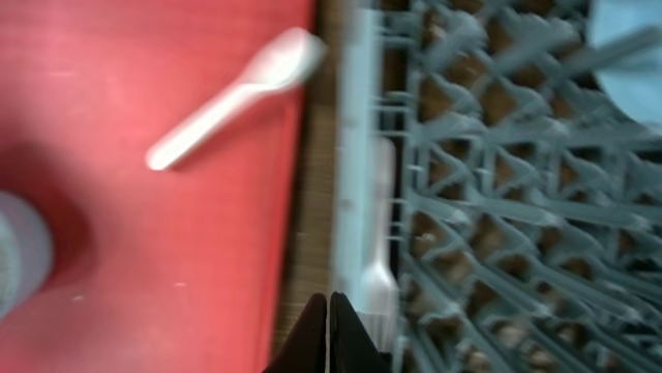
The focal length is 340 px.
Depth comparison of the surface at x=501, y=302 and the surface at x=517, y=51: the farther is the surface at x=501, y=302.
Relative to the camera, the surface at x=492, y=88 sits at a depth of 26.3 cm.
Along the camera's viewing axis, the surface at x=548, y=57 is 25.6 cm out.
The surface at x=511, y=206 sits 26.0 cm from the camera.
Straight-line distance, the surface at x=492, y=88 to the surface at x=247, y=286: 25.5 cm.
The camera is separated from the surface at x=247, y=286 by 28.1 cm.
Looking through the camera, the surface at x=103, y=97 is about 27.2 cm away.
